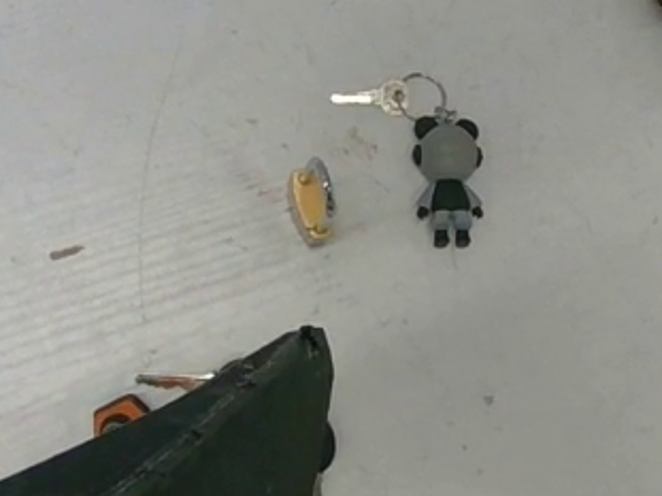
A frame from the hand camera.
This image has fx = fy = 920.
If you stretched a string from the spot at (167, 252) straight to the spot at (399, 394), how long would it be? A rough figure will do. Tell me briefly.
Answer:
approx 4 inches
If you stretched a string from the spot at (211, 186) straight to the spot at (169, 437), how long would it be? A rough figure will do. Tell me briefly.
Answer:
approx 12 inches
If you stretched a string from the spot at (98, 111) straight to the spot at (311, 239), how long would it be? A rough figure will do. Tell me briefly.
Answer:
approx 4 inches
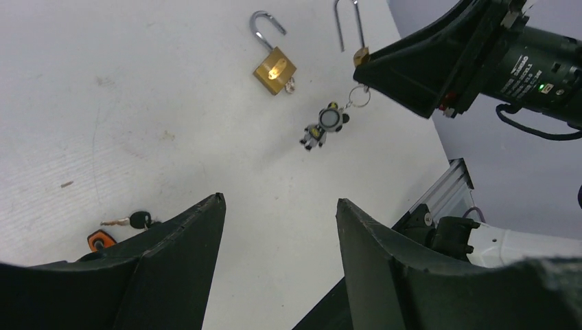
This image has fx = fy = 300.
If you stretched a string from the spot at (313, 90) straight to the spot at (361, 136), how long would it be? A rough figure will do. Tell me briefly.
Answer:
approx 5 inches
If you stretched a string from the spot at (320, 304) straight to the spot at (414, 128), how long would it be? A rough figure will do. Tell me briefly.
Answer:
approx 17 inches
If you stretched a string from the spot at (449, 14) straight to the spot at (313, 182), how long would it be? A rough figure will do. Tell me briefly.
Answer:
approx 13 inches
